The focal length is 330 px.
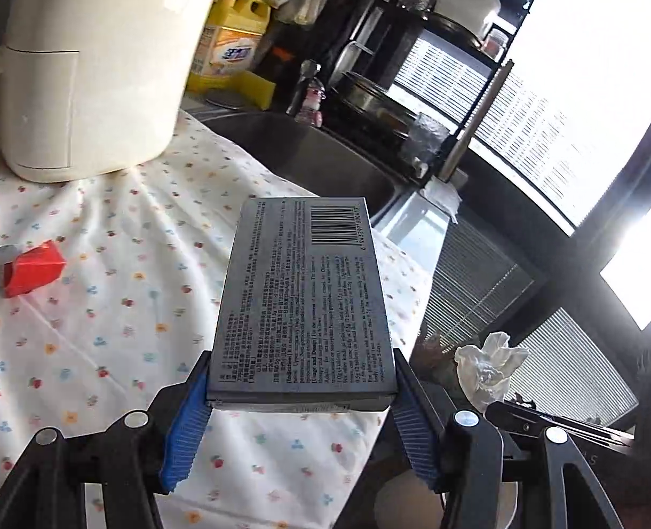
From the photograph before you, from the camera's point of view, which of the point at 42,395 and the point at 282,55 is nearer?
the point at 42,395

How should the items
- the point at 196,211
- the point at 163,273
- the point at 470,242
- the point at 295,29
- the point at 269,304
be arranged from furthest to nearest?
the point at 470,242
the point at 295,29
the point at 196,211
the point at 163,273
the point at 269,304

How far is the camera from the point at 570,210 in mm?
750

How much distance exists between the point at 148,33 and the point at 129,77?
0.043m

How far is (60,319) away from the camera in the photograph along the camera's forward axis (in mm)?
161

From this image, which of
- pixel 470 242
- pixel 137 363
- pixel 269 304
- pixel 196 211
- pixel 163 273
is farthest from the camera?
pixel 470 242

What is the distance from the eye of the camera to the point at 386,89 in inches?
33.07

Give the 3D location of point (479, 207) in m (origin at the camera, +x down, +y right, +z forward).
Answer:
(-0.160, 0.438, 0.847)

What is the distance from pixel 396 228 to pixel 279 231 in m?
0.353

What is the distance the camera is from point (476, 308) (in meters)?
0.981

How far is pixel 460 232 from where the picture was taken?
904 millimetres

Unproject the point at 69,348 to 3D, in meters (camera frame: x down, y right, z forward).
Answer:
(0.052, -0.158, 0.153)

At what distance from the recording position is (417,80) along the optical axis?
80.3 centimetres

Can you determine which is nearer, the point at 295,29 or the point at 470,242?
the point at 295,29

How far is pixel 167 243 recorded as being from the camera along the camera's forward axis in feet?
0.812

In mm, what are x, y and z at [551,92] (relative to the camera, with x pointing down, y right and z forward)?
(-465, 625, 643)

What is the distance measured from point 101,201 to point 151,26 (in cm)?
16.5

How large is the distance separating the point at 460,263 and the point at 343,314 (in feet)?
3.024

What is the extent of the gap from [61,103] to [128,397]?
0.234m

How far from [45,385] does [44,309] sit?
0.057m

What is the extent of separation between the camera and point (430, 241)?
501 mm

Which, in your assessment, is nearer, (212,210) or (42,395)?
(42,395)

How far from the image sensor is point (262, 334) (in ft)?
0.365
